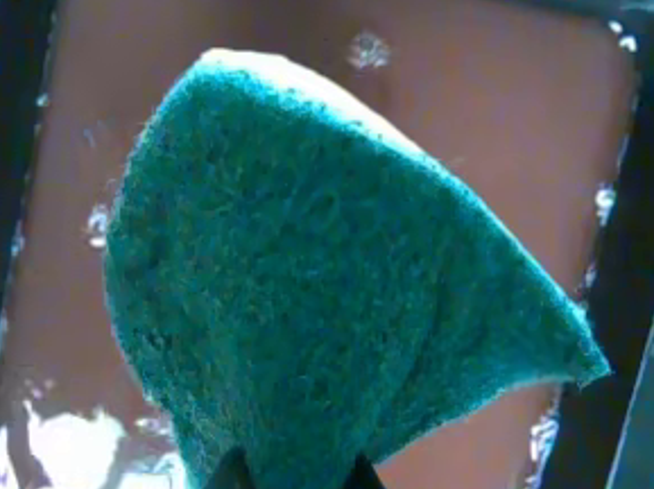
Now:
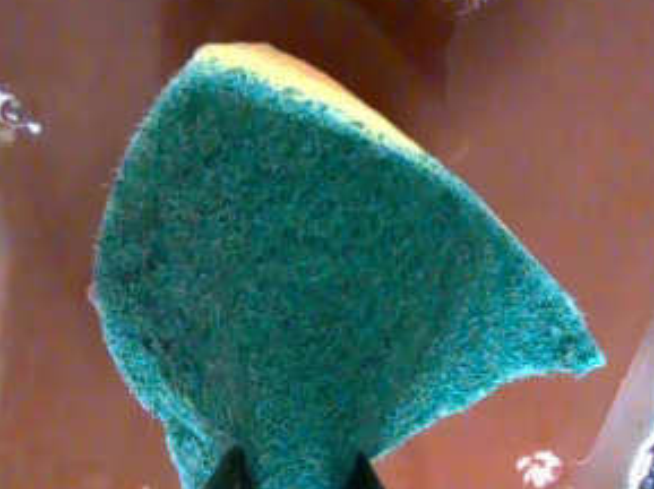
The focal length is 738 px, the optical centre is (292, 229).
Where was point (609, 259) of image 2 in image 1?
hidden
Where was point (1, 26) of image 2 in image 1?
[140, 64]
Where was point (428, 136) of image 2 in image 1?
hidden
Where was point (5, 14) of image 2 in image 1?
[144, 57]
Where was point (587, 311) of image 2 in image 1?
hidden
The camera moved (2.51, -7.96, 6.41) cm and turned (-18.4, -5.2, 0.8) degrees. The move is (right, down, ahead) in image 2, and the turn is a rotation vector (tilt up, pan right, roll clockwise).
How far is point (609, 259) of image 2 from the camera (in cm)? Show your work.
Match in image 1: hidden, so can't triangulate
Estimated depth ≈ 14.9 cm
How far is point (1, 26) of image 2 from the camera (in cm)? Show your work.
Match in image 1: (140, 64)
Lens distortion: small
Without the rotation = (140, 64) rotated by (18.4, 5.2, -0.8) degrees = (189, -207)
Parallax in y = -207 - 26 = -233 px
Pixels from centre = -207 - 229 = -436 px
Depth = (focal length × move down - pixels from centre × move ahead) / parallax = (738 × (-7.96) - (-436) × 6.41) / (-233) = (-5874.48 - (-2794.76)) / (-233) = -3079.72 / (-233) = 13.2 cm
